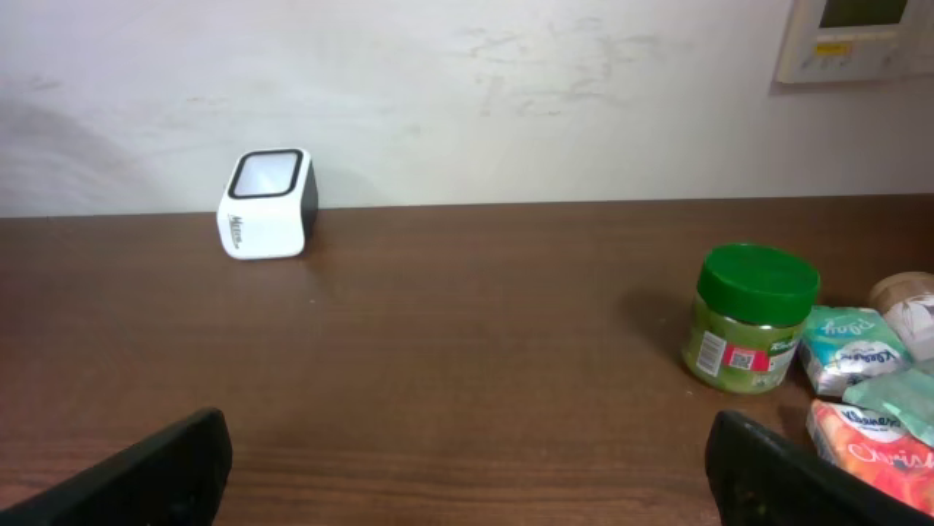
What side-to-side motion aligns the claw with the mint-green soft plastic packet? Answer: Measured sideways from the fingers, the position of the mint-green soft plastic packet is 247 mm to the right.
Estimate how much forward motion is left before the fingertips come level with the mint-green soft plastic packet. Answer: Looking down the gripper's axis, the fingertips are behind the mint-green soft plastic packet by 143 mm.
